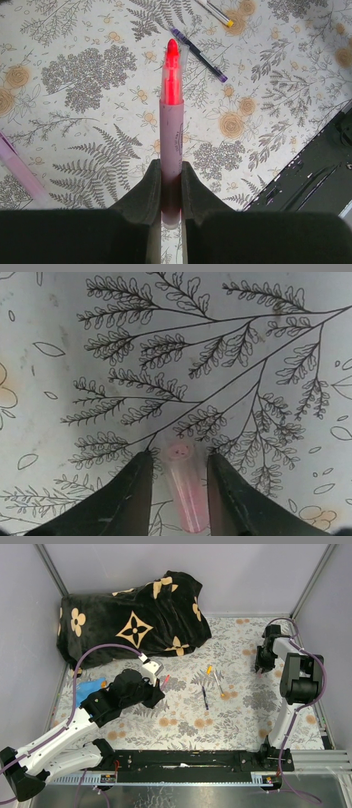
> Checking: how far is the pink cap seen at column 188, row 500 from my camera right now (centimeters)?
16.1
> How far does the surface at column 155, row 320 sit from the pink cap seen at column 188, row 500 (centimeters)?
7.7
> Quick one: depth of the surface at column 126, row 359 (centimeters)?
12.9
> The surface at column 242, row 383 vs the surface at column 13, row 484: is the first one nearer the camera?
yes
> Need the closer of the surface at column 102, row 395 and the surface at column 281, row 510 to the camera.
surface at column 281, row 510
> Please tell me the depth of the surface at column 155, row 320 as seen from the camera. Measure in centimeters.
12.2
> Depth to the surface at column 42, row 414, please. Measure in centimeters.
14.2
